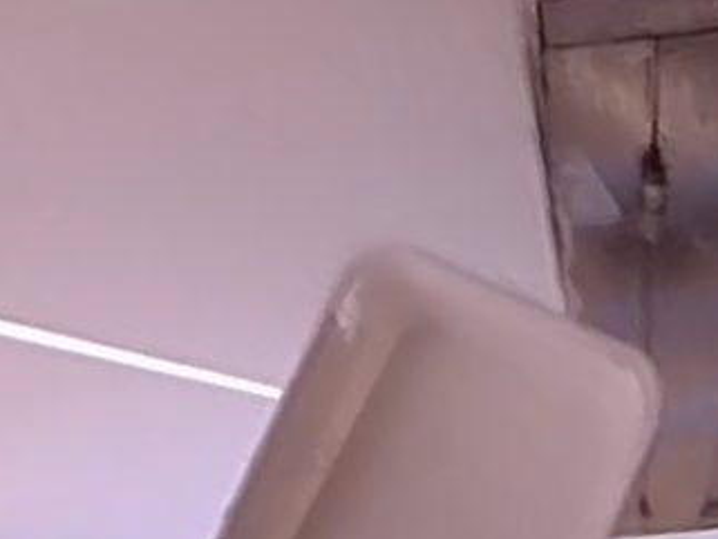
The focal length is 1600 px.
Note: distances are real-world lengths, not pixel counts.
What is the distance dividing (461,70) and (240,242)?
0.178m

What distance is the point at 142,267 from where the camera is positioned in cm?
84.9

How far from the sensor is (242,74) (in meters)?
0.735

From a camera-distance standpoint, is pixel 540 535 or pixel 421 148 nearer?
pixel 540 535

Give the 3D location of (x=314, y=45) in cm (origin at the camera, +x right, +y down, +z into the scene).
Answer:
(-1.8, -9.7, 72.3)

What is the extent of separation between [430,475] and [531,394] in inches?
1.76

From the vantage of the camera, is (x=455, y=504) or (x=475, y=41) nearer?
(x=455, y=504)

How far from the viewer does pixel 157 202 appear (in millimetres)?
813

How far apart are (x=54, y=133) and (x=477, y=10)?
205 mm

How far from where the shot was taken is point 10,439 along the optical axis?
6.670 feet

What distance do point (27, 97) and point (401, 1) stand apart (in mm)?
175

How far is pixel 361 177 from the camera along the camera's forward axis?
0.807 meters

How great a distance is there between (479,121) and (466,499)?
0.882 feet

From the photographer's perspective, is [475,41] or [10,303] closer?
[475,41]

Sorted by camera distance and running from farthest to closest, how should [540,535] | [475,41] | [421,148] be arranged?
[421,148], [475,41], [540,535]

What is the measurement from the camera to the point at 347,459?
0.545 m

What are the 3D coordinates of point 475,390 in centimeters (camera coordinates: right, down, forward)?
(3.8, 4.0, 52.8)

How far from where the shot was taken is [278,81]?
737 mm

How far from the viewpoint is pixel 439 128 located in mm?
759

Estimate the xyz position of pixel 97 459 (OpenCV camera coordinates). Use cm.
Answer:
(-32.7, 24.2, 208.8)

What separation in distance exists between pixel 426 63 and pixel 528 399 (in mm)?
245

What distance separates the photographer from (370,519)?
537mm

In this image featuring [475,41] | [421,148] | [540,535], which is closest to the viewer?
[540,535]
